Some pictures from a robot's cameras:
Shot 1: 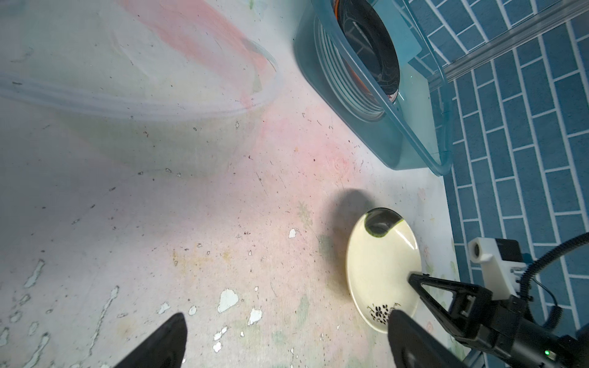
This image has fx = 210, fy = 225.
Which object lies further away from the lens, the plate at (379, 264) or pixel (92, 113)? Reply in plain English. The plate at (379, 264) is further.
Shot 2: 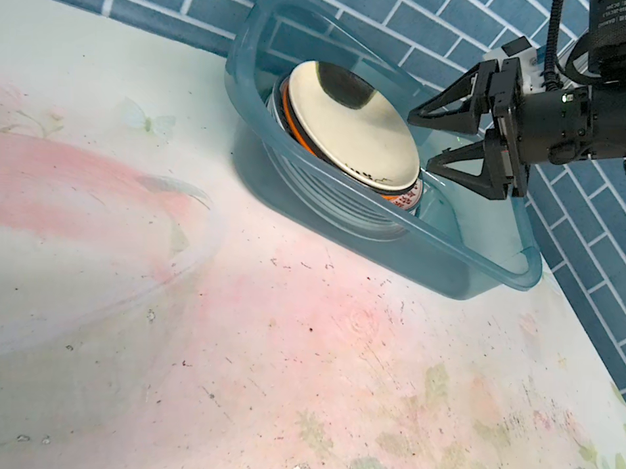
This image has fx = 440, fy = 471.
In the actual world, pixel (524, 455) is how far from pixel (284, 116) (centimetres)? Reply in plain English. Approximately 38.1 centimeters.
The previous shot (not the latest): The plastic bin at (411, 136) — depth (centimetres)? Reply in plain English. It's about 29.7 centimeters away.
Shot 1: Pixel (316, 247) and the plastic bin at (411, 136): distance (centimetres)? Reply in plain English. Approximately 20.3 centimeters.
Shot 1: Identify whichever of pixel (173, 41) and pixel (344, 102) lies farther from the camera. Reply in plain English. Pixel (344, 102) is the more distant one.
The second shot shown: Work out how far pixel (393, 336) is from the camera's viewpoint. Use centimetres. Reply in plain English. Approximately 40.1 centimeters.
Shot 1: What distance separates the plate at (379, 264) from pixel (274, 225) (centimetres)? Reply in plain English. Around 17.6 centimeters, point to point.
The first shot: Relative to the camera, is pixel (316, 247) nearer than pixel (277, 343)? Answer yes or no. no
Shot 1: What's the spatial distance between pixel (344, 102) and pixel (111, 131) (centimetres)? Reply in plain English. Just about 28.5 centimeters.
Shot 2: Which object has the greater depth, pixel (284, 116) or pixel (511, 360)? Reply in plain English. The more distant is pixel (511, 360).
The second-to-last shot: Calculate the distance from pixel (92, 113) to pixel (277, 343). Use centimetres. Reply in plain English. About 26.2 centimeters, straight-line.
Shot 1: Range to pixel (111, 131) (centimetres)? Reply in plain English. Maybe 16.9 centimeters.
